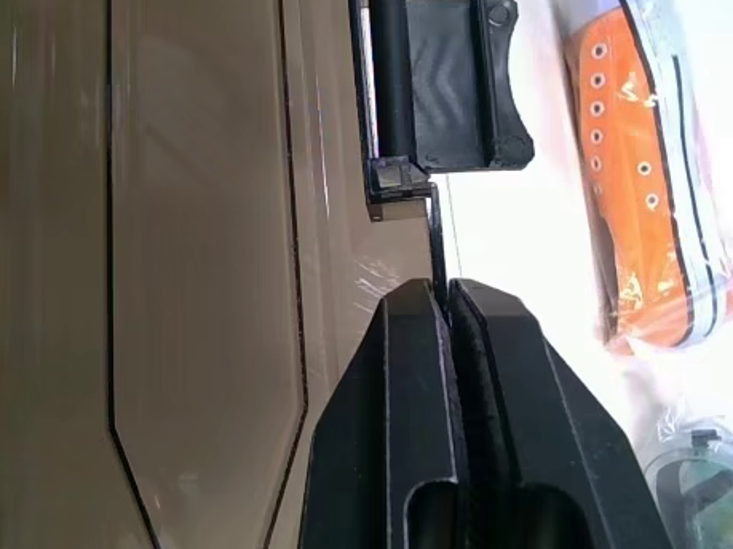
Query: depth of the point at (602, 363)
No need to be exact. Say it as you would aloud.
Result: thirty-five centimetres
Query: Length of the straight line joining the point at (602, 363) and the point at (594, 141)? No need to be exact. Say it as you would aloud.
Result: twelve centimetres
Query: Compute the depth of the point at (390, 134) in camera coordinates. No need to be exact. Say it as you would aloud.
Result: ten centimetres
Query: So how far away from us is the point at (594, 141) in this picture? No need to be exact. Say it as you would aloud.
Result: thirty-four centimetres
